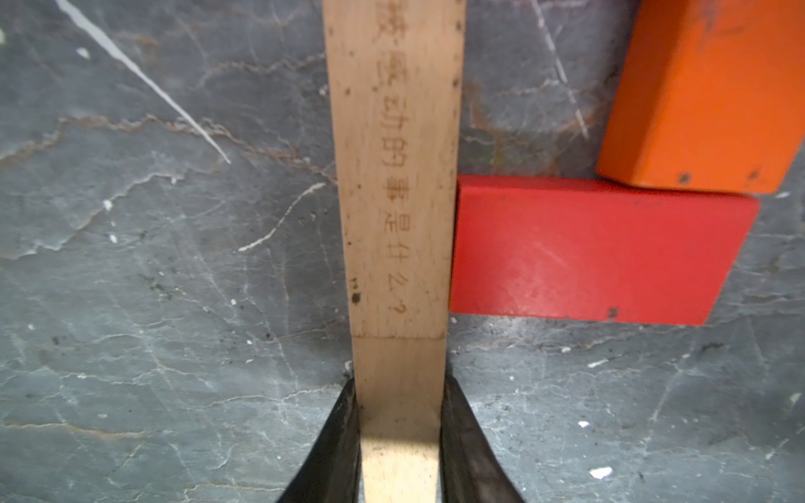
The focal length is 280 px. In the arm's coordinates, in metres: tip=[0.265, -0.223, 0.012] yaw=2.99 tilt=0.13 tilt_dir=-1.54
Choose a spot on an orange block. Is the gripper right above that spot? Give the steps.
Orange block: pixel (705, 128)
Going straight down, the gripper lands at: (401, 399)
Error right in the picture ≈ 0.057 m
Error up in the picture ≈ 0.081 m
Picture right, in the arm's axes = (cos(yaw), sin(yaw)) = (cos(2.99), sin(2.99)) = (-0.989, 0.151)
Picture up, in the arm's axes = (-sin(yaw), cos(yaw)) = (-0.151, -0.989)
Move = error right × picture right + error up × picture up = 0.057 × (-0.989, 0.151) + 0.081 × (-0.151, -0.989) = (-0.069, -0.072) m
New position = tip + move = (0.265, -0.223) + (-0.069, -0.072) = (0.196, -0.295) m
Distance to move = √((-0.069)² + (-0.072)²) = 0.100 m
Lined up (within 0.02 m)? 0.100 ≥ 0.02, so no
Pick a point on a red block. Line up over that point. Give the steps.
Red block: pixel (568, 248)
Going straight down, the gripper lands at: (401, 399)
Error right in the picture ≈ 0.037 m
Error up in the picture ≈ 0.057 m
Picture right, in the arm's axes = (cos(yaw), sin(yaw)) = (cos(2.99), sin(2.99)) = (-0.989, 0.151)
Picture up, in the arm's axes = (-sin(yaw), cos(yaw)) = (-0.151, -0.989)
Move = error right × picture right + error up × picture up = 0.037 × (-0.989, 0.151) + 0.057 × (-0.151, -0.989) = (-0.045, -0.051) m
New position = tip + move = (0.265, -0.223) + (-0.045, -0.051) = (0.220, -0.274) m
Distance to move = √((-0.045)² + (-0.051)²) = 0.068 m
Lined up already (within 0.02 m)? 0.068 ≥ 0.02, so no
